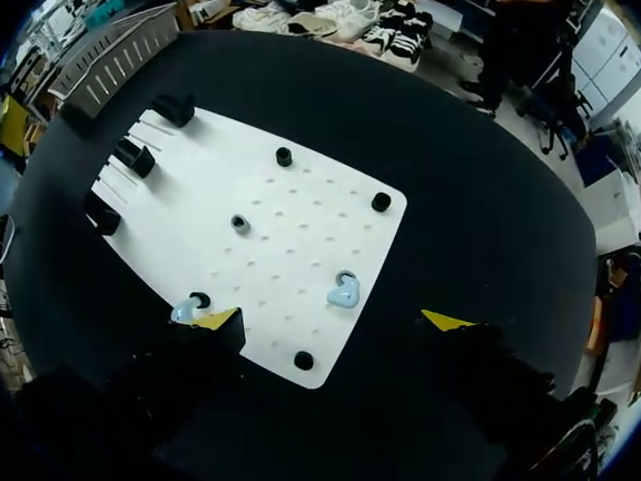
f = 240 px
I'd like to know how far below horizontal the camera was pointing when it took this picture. About 76°.
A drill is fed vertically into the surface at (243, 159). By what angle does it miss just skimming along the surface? About 90°.
